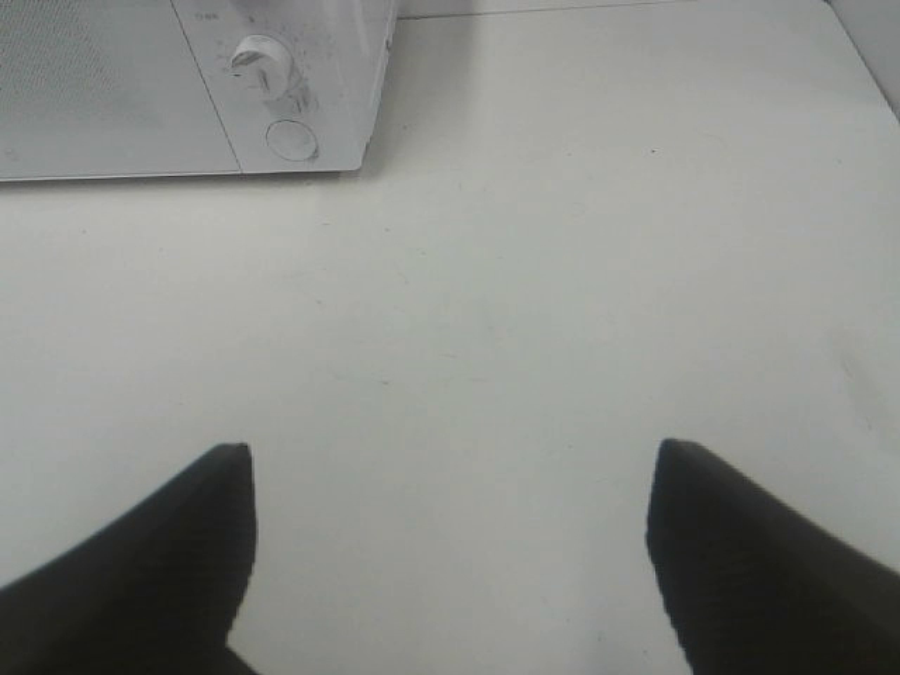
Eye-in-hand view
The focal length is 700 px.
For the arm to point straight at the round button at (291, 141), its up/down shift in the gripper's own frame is 0.2 inches up.
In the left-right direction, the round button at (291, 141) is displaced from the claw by 4.2 inches to the left.
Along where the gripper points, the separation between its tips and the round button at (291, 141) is 16.5 inches.
